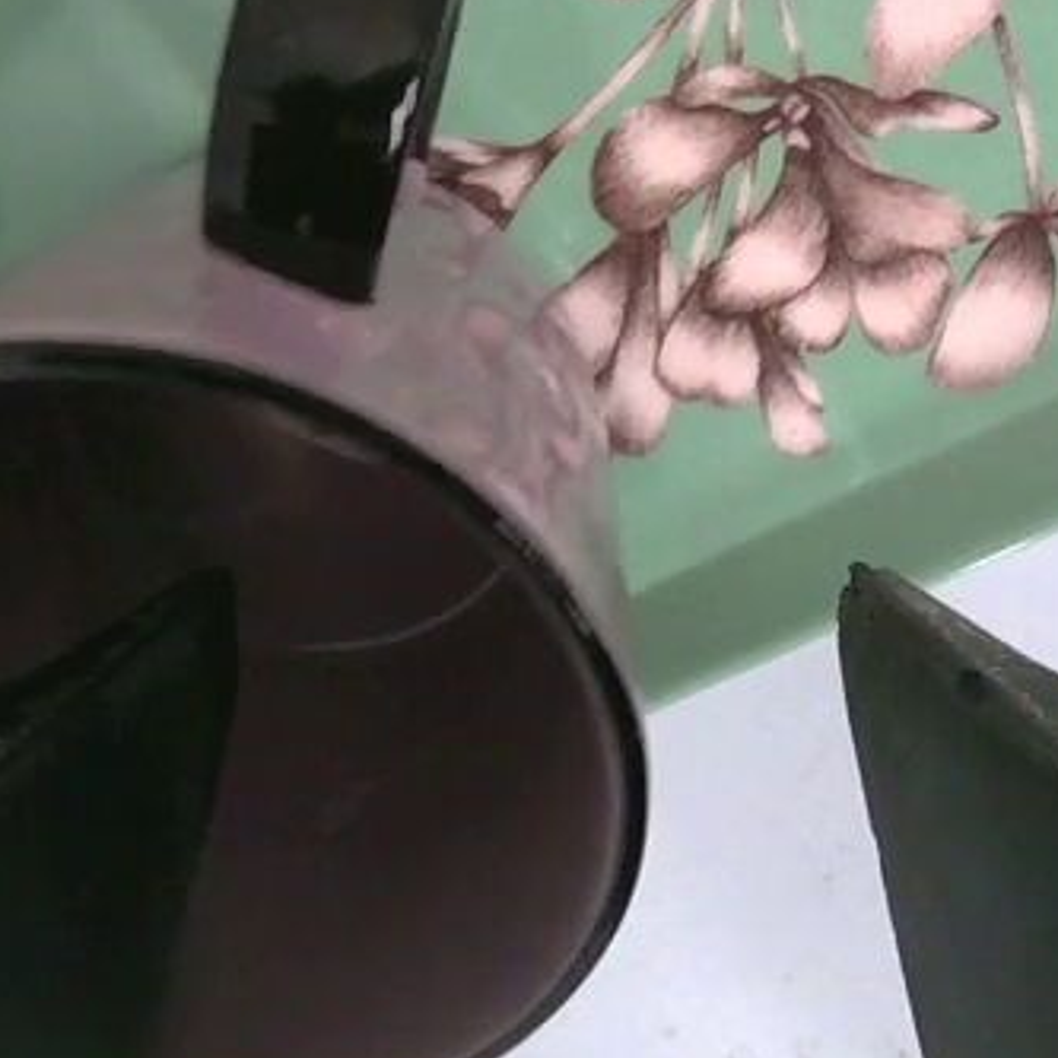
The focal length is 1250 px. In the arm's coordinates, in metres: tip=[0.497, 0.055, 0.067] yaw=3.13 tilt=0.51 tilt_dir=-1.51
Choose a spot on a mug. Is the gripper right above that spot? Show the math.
Mug: pixel (306, 382)
Spot straight below the gripper: (538, 595)
Offset right in the image ≈ -0.014 m
Offset up in the image ≈ 0.042 m
Image right, in the arm's axes = (cos(yaw), sin(yaw)) = (cos(3.13), sin(3.13)) = (-1.000, 0.012)
Image up, in the arm's axes = (-sin(yaw), cos(yaw)) = (-0.012, -1.000)
Move = offset right × image right + offset up × image up = -0.014 × (-1.000, 0.012) + 0.042 × (-0.012, -1.000) = (0.013, -0.042) m
New position = tip + move = (0.497, 0.055) + (0.013, -0.042) = (0.510, 0.013) m
Length of the move = √(0.013² + (-0.042)²) = 0.044 m
Lined up (within 0.02 m)? 0.044 ≥ 0.02, so no
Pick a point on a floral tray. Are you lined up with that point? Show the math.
Floral tray: pixel (970, 65)
Spot straight below the gripper: (538, 595)
Offset right in the image ≈ 0.056 m
Offset up in the image ≈ 0.059 m
Image right, in the arm's axes = (cos(yaw), sin(yaw)) = (cos(3.13), sin(3.13)) = (-1.000, 0.012)
Image up, in the arm's axes = (-sin(yaw), cos(yaw)) = (-0.012, -1.000)
Move = offset right × image right + offset up × image up = 0.056 × (-1.000, 0.012) + 0.059 × (-0.012, -1.000) = (-0.057, -0.058) m
New position = tip + move = (0.497, 0.055) + (-0.057, -0.058) = (0.440, -0.003) m
Length of the move = √((-0.057)² + (-0.058)²) = 0.081 m
Lined up (within 0.02 m)? 0.081 ≥ 0.02, so no
